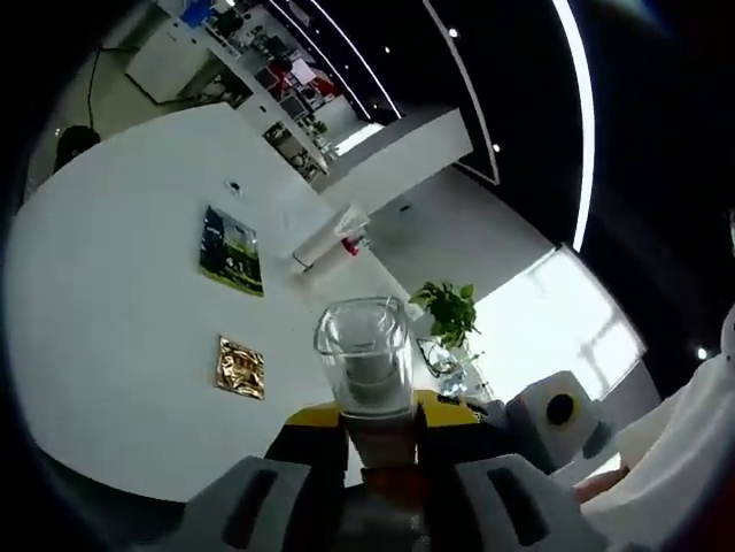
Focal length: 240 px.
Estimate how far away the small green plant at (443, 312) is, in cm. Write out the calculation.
Actual size ≈ 33.8 cm
Opposite edges: (443, 282), (443, 345)
Size in pixels = 345 - 282 = 63 px
Distance = focal length * actual size / size in pixels = 240 * 33.8 / 63 = 128.8 cm
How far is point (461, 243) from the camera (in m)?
3.019
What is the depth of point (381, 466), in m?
0.092
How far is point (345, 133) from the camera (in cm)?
482.2
